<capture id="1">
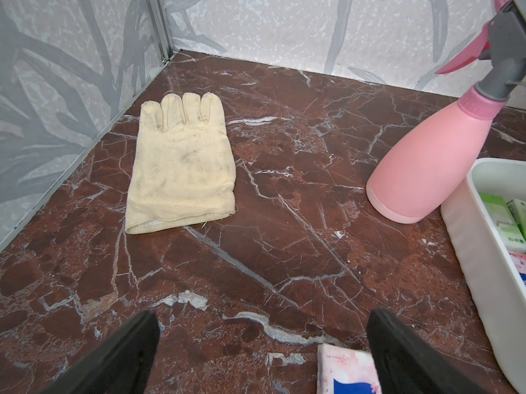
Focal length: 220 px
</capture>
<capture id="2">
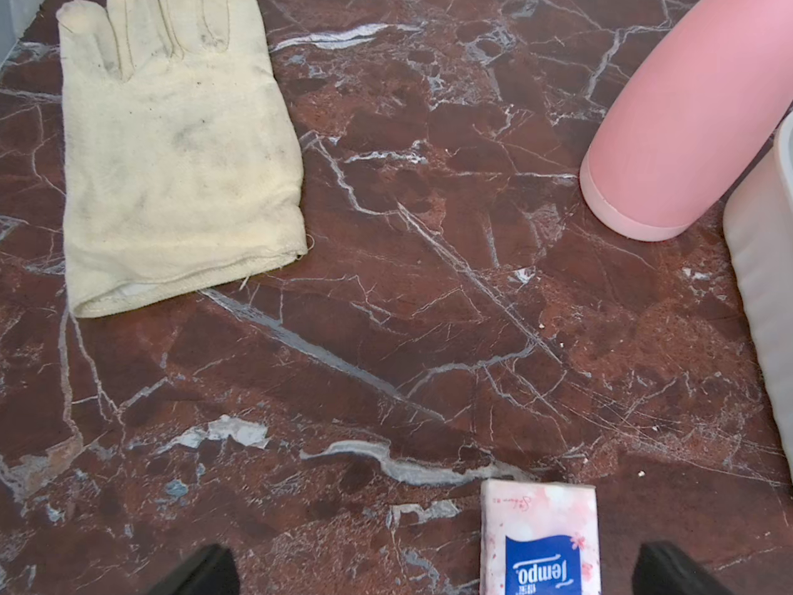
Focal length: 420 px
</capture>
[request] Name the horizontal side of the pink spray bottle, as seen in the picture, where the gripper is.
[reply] Left
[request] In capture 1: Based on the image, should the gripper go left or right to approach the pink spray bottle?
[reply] Right
